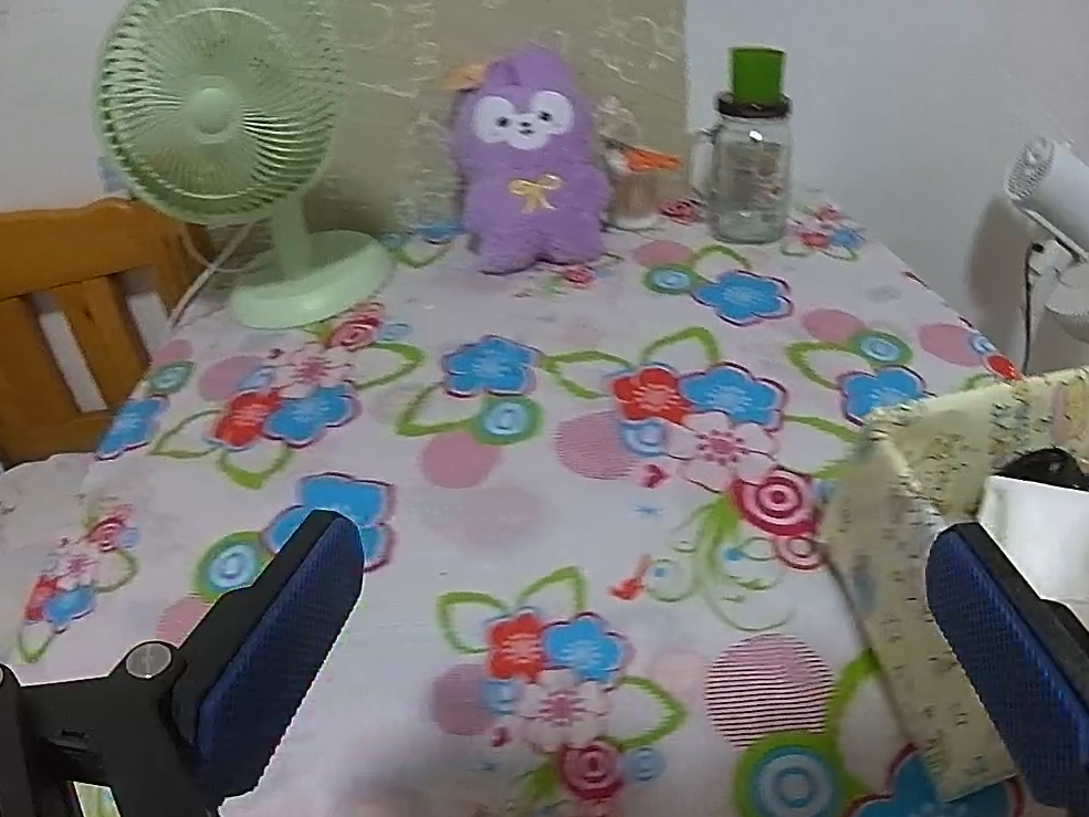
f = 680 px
> Scanning the photo from the right edge inward, does the green desk fan show up later than the green lid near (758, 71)?
yes
> If the photo were cut along a vertical line running between the green desk fan and the purple plush toy, which piece would hold the green desk fan, the left or right one?
left
> When shrinking the frame from the right edge only, which survives the crop longest, the purple plush toy or the green lid?
the purple plush toy
> In a depth visualization where nearer surfaces are drawn brighter, which would appear darker, the green lid or the green desk fan?
the green lid
